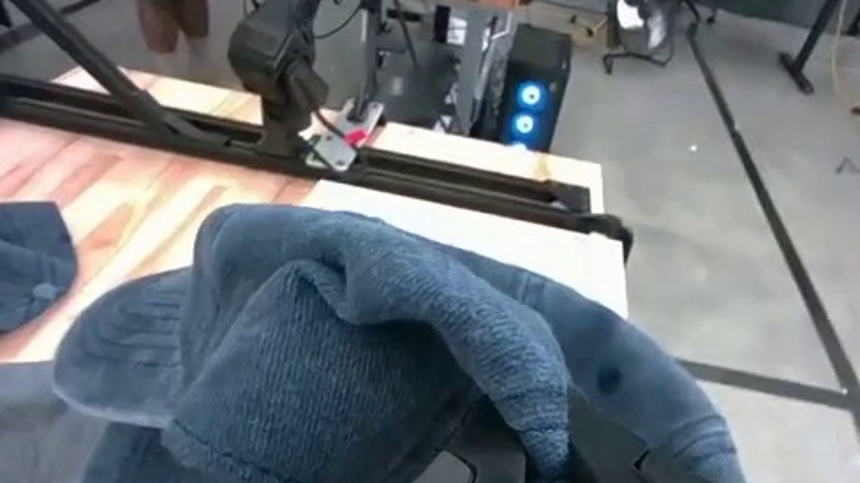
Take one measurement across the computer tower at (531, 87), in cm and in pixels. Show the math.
Real size ≈ 23.1 cm
Edge pixels: (504, 81), (563, 94)
Size in pixels = sqrt((563 - 504)^2 + (94 - 81)^2) = 60 px
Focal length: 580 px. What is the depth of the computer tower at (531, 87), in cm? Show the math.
Depth = focal length * real size / size in pixels = 580 * 23.1 / 60 = 223.3 cm
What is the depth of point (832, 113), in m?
3.774
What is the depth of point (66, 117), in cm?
69.2
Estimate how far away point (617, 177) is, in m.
2.700
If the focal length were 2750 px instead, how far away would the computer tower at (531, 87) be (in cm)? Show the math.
Depth = focal length * real size / size in pixels = 2750 * 23.1 / 60 = 1058.8 cm
